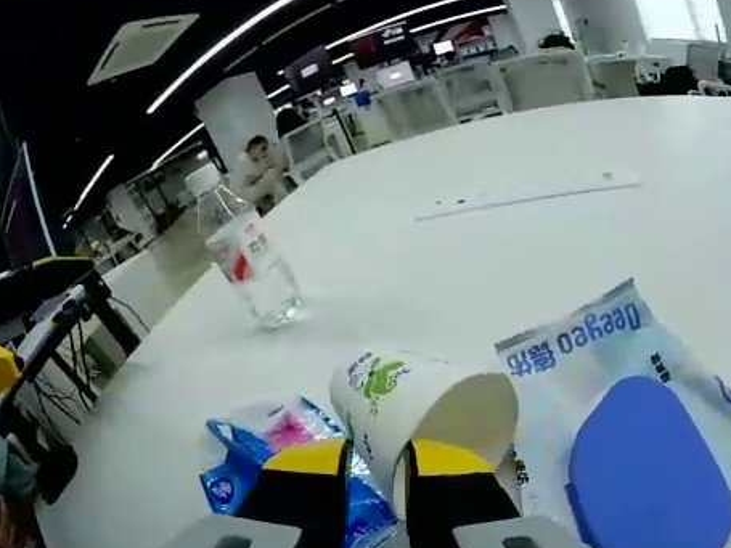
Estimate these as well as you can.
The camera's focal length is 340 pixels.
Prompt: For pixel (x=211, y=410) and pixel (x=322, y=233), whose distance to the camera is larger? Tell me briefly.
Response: Of pixel (x=211, y=410) and pixel (x=322, y=233), the one sitting further away is pixel (x=322, y=233).

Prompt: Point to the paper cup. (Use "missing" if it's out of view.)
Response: (x=420, y=400)

